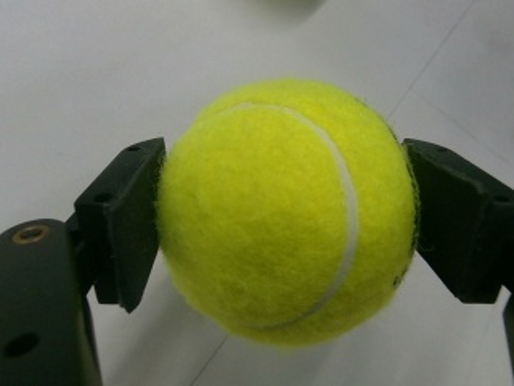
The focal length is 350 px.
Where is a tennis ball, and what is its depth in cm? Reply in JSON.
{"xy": [286, 203], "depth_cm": 7.7}
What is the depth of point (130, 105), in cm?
16.0
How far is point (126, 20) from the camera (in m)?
0.18
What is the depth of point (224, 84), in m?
0.18
